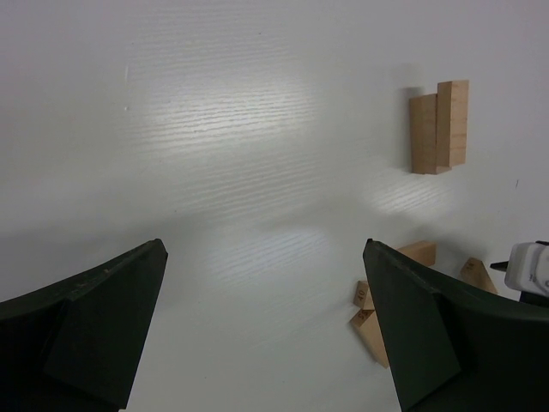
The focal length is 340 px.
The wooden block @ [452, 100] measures 2.8cm across.
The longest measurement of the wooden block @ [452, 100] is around 7.4cm.
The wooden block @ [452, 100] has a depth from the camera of 29.1cm.
